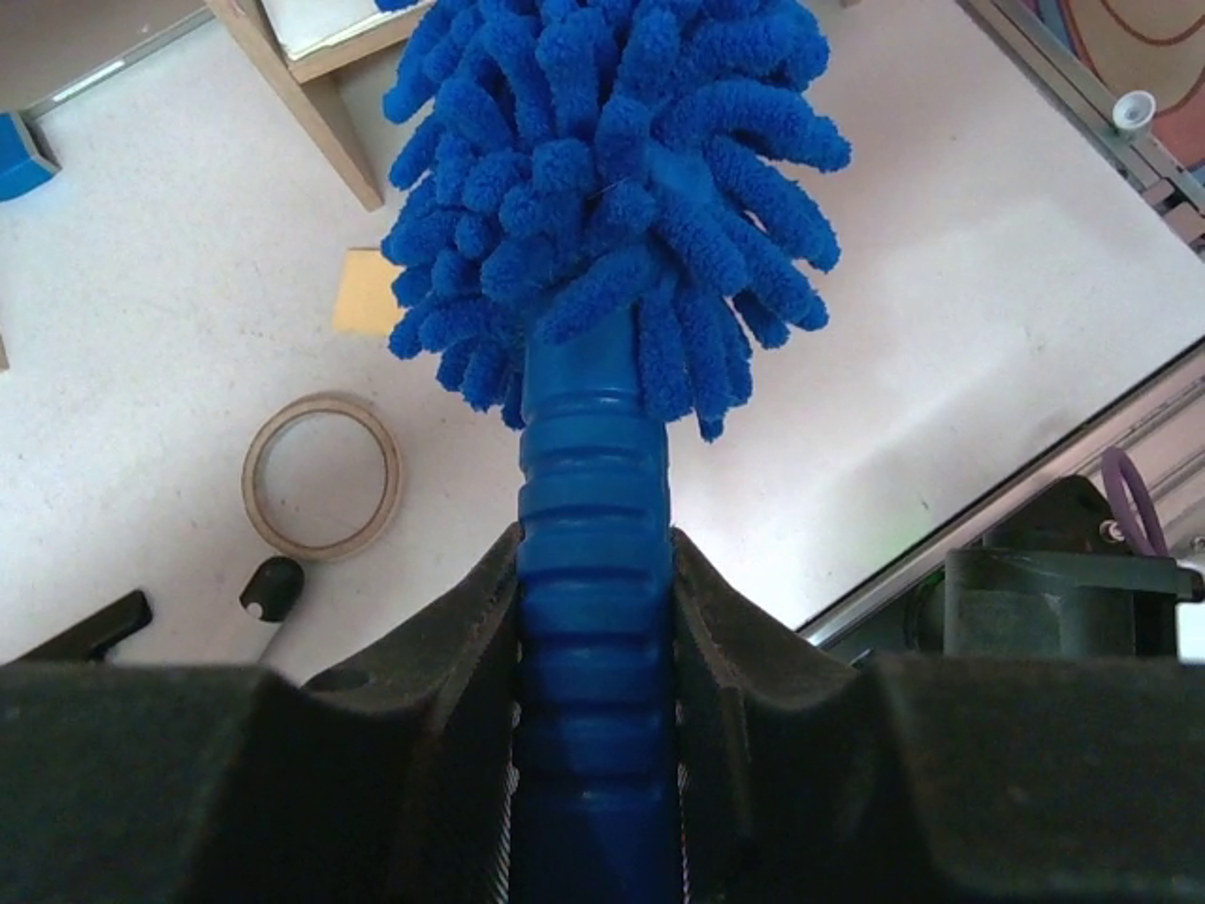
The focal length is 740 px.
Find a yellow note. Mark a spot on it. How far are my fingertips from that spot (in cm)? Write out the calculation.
Where the fingertips would meet: pixel (594, 540), depth ≈ 14.9 cm
Yellow note: pixel (366, 309), depth ≈ 43.9 cm
Forward = object depth − fingertip depth = 43.9 − 14.9 = 29.0 cm
Right of the fingertips ≈ -13.9 cm
Down from the fingertips ≈ -10.2 cm
Distance = √(forward² + right² + down²) = √(29.0² + (-13.9)² + (-10.2)²) = 33.7 cm
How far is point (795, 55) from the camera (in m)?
0.122
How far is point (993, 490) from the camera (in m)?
0.405
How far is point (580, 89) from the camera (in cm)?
11.7
